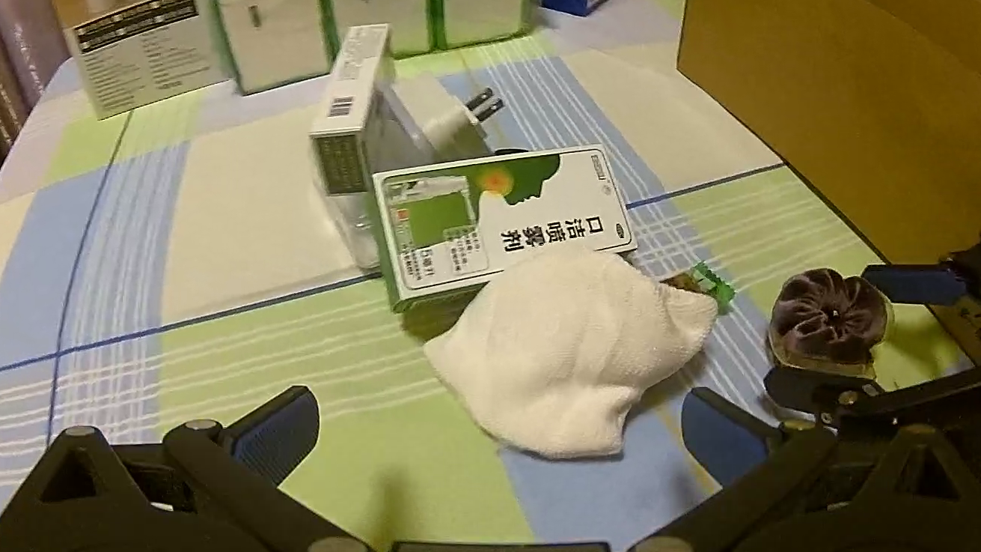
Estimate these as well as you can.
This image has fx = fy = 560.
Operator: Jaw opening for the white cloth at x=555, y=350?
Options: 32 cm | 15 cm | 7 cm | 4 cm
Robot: 7 cm
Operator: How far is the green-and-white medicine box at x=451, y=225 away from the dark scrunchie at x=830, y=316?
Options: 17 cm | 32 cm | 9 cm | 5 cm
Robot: 17 cm
